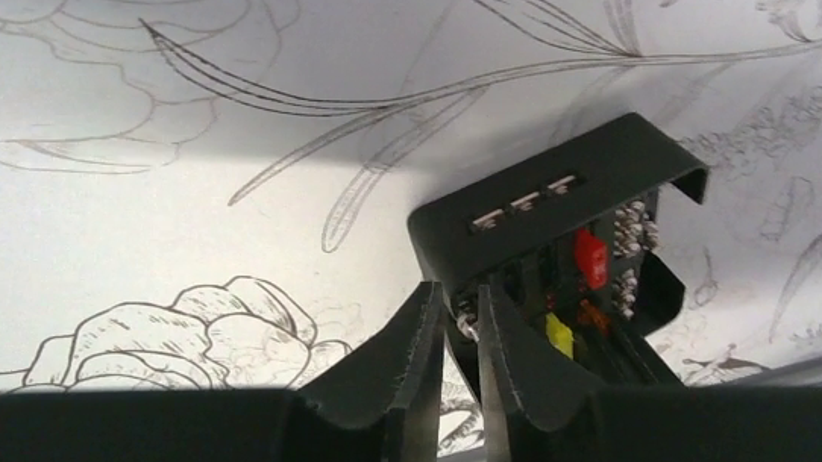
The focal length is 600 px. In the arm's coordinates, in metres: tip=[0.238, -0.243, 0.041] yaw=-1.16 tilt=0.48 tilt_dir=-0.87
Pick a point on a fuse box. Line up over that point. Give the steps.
Fuse box: at (558, 197)
Spot straight below the gripper: (387, 206)
Offset right in the picture ≈ 0.047 m
Offset up in the picture ≈ 0.000 m
Picture right, in the arm's axes = (cos(yaw), sin(yaw)) = (cos(-1.16), sin(-1.16)) = (0.399, -0.917)
Picture up, in the arm's axes = (-sin(yaw), cos(yaw)) = (0.917, 0.399)
Move = offset right × picture right + offset up × picture up = 0.047 × (0.399, -0.917) + 0.000 × (0.917, 0.399) = (0.019, -0.043) m
New position = tip + move = (0.238, -0.243) + (0.019, -0.043) = (0.257, -0.286) m
Length of the move = √(0.019² + (-0.043)²) = 0.047 m
Already lined up (within 0.02 m)? 0.047 ≥ 0.02, so no
